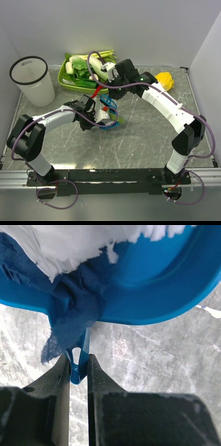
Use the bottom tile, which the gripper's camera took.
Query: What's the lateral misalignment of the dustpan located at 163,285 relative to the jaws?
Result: 0.042 meters right
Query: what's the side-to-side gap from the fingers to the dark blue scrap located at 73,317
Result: 0.002 meters left
